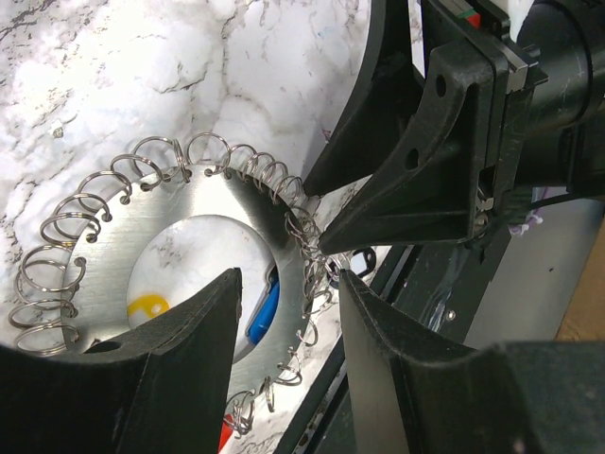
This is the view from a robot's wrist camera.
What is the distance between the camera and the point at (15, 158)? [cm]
15.2 centimetres
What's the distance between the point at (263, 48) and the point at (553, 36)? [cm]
14.7 centimetres
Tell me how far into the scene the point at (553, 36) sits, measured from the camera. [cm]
14.8 centimetres
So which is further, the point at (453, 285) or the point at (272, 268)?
The point at (453, 285)
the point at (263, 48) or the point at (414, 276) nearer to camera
The point at (263, 48)
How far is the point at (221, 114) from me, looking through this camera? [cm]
20.6 centimetres
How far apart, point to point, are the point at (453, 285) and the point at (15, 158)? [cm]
35.1 centimetres
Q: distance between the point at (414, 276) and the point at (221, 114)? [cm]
21.8 centimetres
